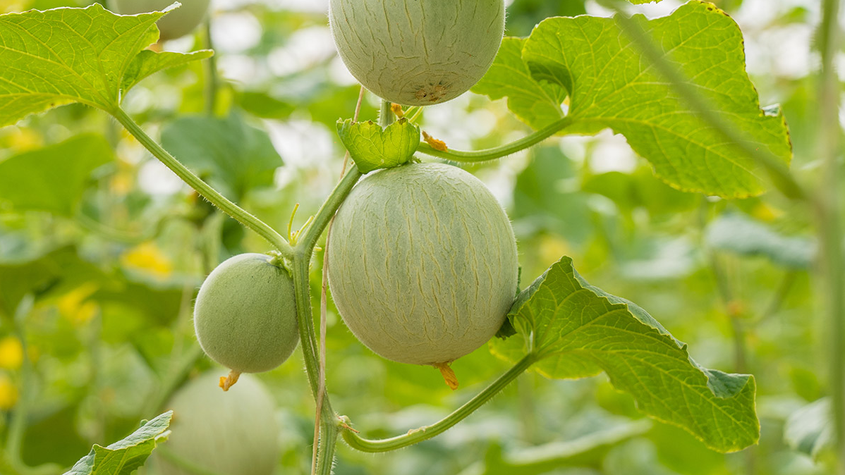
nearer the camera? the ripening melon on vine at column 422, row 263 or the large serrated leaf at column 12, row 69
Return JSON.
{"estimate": "ripening melon on vine"}
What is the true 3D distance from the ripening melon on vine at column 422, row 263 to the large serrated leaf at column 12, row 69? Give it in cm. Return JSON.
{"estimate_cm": 31.6}
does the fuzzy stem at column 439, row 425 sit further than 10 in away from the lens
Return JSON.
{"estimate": true}
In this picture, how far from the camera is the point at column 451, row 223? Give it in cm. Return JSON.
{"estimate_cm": 65.3}
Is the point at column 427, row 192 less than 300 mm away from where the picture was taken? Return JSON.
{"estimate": false}
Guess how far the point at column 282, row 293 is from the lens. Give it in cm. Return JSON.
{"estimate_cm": 70.1}
